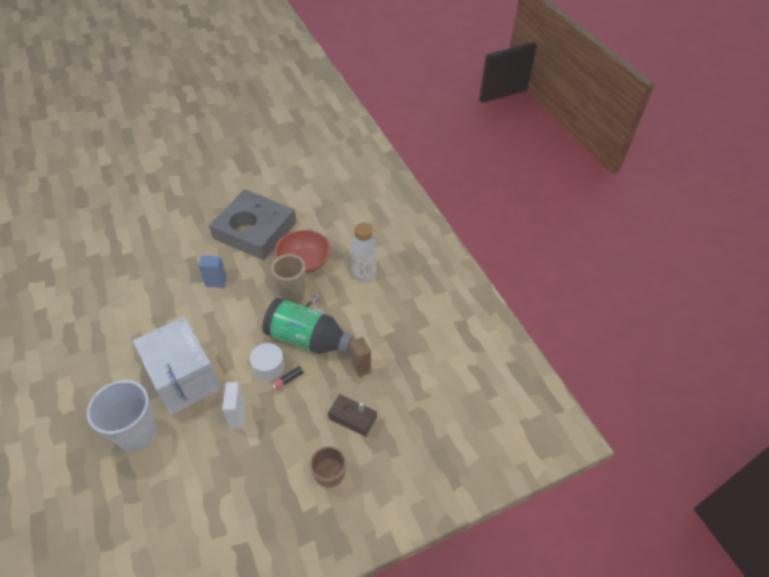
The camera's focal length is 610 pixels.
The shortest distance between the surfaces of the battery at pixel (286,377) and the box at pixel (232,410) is 4.7 centimeters.
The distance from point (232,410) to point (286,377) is 11.2 centimeters.
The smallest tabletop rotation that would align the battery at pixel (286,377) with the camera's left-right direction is 37 deg.
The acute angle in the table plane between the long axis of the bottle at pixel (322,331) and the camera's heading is 68 deg.
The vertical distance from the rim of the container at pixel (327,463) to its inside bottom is 3.2 centimeters.
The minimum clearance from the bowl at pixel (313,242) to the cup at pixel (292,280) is 1.3 centimeters.
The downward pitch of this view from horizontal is 52 deg.
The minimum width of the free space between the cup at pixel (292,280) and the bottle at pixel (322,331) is 1.1 centimeters.
